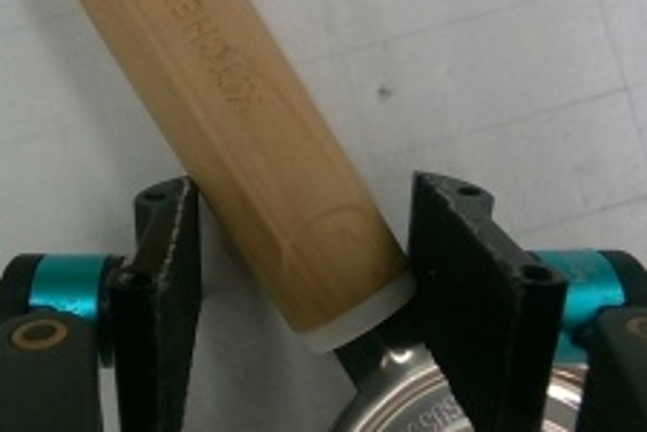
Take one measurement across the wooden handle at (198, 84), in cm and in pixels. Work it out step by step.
Real span: about 2.1 cm
Endpoints: (154, 113), (270, 38)
Apparent span = sqrt((270 - 154)^2 + (113 - 38)^2) = 138 px
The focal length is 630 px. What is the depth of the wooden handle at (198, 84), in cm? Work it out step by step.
Distance from the camera = focal length * real span / apparent span = 630 * 2.1 / 138 = 9.6 cm
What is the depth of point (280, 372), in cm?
10.8
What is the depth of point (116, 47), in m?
0.097
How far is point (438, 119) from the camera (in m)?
0.110
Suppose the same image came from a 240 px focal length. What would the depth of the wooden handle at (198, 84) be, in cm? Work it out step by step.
Distance from the camera = focal length * real span / apparent span = 240 * 2.1 / 138 = 3.7 cm
